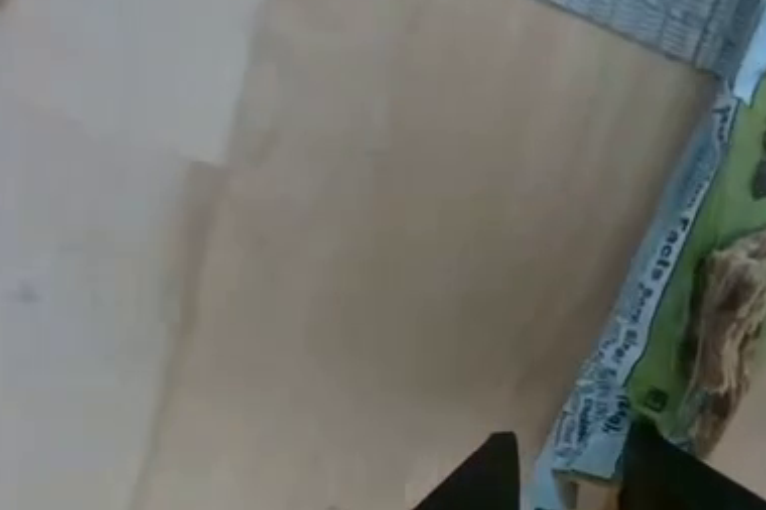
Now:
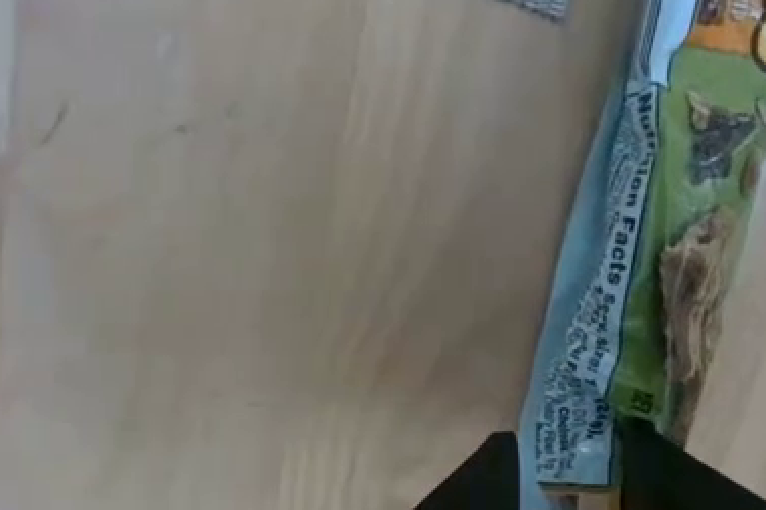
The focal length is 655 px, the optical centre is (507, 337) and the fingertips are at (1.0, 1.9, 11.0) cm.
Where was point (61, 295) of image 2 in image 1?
[245, 298]
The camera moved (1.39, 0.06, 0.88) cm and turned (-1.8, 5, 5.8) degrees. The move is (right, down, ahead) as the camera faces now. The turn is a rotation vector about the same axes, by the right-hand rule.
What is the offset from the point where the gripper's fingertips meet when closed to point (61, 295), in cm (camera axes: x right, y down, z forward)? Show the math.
Same point in image 1: (245, 298)
Lens distortion: small
With the camera's turn undone = (245, 298) rotated by (1.8, -5, -5.8) degrees = (172, 306)
Disparity in x = 172 - 61 = 111 px
Pixels from centre = 172 - 507 = -335 px
Depth = (focal length * move right - pixels from centre * move ahead) / disparity = (655 * 1.39 - (-335) * 0.88) / 111 = (910.45 - (-294.8)) / 111 = 1205.25 / 111 = 10.9 cm
Right of the camera = (x - centre x) * depth / focal length = (61 - 507) * 10.9 / 655 = -7.4 cm
Down from the camera = (y - centre y) * depth / focal length = (295 - 337) * 10.9 / 655 = -0.7 cm
From the fingertips = (right, down, depth) - fingertips = (-7.4, -0.7, 10.9) - (1.0, 1.9, 11.0) = (-8.4, -2.6, -0.1) cm
Between the fingers? no
